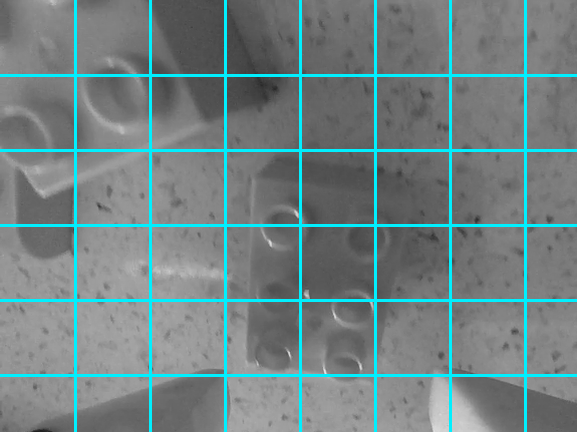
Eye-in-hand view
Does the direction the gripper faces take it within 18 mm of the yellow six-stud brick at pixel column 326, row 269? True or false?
false
